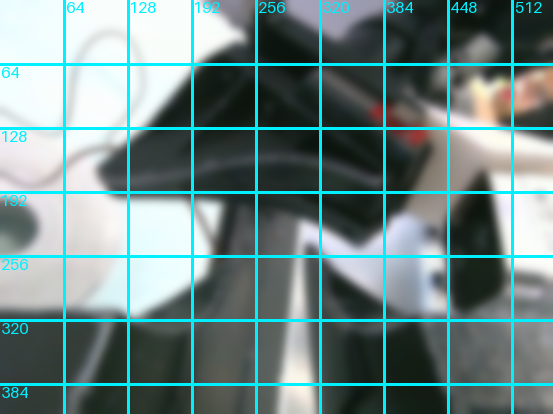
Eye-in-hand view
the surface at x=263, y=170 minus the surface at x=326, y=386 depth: 6.4 cm
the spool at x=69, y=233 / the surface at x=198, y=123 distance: 24.7 cm
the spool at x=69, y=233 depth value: 32.4 cm
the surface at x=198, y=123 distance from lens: 15.3 cm
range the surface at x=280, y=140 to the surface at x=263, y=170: 1.7 cm
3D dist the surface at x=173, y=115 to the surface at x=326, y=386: 13.2 cm
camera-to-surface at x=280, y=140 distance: 14.1 cm
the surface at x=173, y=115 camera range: 15.6 cm
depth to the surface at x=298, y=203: 14.6 cm
